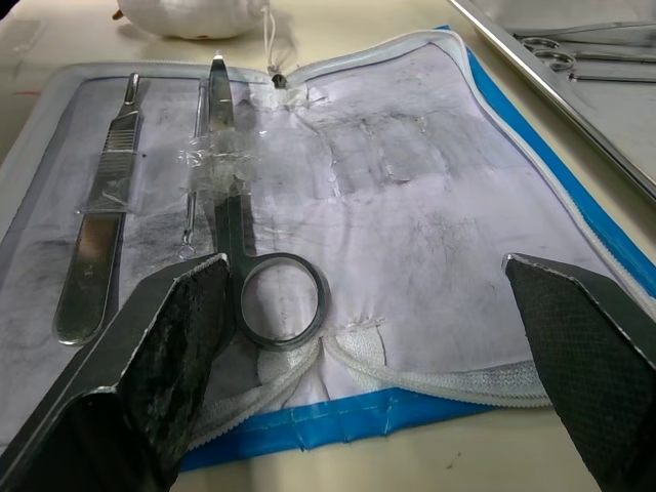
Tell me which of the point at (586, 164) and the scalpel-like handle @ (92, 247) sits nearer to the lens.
The scalpel-like handle @ (92, 247)
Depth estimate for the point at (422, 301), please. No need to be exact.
~10 centimeters
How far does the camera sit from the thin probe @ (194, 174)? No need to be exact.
~12 centimeters
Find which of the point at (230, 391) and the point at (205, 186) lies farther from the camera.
The point at (205, 186)
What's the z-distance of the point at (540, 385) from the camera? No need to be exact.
~9 centimeters
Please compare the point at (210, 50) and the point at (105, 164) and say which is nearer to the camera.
The point at (105, 164)
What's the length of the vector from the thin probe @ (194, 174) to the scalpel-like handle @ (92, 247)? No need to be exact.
~4 centimeters
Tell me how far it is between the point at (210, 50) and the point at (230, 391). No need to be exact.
~17 centimeters
